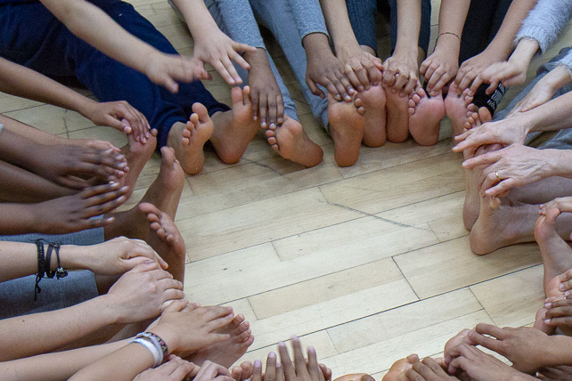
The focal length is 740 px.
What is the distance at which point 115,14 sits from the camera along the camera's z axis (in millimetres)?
1979

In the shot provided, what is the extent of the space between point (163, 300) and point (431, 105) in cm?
79

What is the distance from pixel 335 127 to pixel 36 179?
656 mm

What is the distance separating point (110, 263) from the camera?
1.40 meters

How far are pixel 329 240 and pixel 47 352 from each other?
0.63 m

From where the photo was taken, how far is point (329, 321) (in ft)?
4.83

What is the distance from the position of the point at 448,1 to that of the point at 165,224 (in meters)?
0.95

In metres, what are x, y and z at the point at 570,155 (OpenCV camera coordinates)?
(0.58, -0.07, 1.47)

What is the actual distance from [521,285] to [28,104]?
1.35 m

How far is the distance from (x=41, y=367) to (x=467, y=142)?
3.03 ft

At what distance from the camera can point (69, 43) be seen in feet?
6.25

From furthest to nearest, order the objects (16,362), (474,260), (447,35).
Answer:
(447,35) > (474,260) > (16,362)

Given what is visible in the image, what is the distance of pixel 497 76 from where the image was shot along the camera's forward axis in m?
1.73

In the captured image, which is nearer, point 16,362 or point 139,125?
point 16,362

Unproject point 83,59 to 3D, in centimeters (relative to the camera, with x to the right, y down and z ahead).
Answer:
(-49, -32, 190)

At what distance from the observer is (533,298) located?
148 cm

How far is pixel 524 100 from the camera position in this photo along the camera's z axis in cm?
172

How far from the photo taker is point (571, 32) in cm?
215

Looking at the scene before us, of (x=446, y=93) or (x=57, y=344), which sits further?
(x=446, y=93)

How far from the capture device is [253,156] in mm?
1874

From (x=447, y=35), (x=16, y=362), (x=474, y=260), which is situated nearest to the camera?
(x=16, y=362)

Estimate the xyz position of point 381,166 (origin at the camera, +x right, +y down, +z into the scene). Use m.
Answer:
(0.24, -0.06, 1.82)

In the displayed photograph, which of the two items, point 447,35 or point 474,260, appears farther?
point 447,35
